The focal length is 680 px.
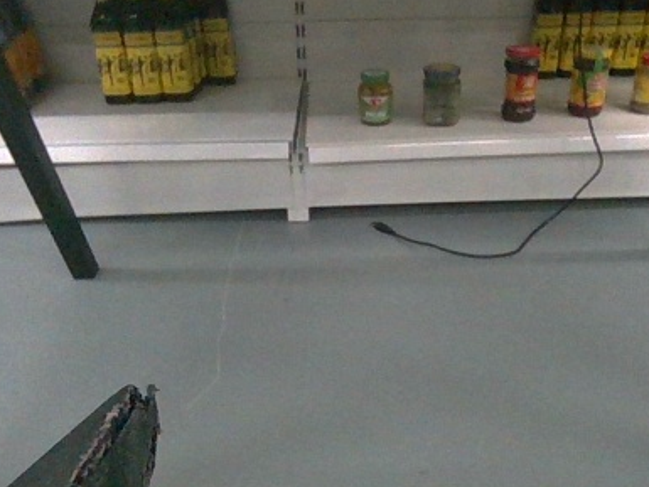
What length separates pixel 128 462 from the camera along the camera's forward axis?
0.298 ft

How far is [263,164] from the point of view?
1275 mm

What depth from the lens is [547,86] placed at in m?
1.47

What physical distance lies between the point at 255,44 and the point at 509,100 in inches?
23.59

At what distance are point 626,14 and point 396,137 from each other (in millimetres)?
633

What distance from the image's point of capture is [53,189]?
1053mm

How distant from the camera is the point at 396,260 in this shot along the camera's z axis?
121.7 cm

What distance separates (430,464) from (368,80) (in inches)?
29.63

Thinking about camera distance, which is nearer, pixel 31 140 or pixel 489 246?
pixel 31 140

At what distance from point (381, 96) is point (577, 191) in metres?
0.42

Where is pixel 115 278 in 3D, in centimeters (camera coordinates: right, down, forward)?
(-36.3, 6.1, 120.0)

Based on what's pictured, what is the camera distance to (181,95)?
142.6 cm

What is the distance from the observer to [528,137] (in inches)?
49.34

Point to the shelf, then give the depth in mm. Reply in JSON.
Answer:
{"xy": [486, 135], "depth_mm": 1261}

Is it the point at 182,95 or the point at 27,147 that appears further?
the point at 182,95

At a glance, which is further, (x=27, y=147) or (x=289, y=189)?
(x=289, y=189)

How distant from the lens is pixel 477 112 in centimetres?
135.8

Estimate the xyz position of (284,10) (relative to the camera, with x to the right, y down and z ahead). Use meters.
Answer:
(-0.089, -0.516, 1.507)
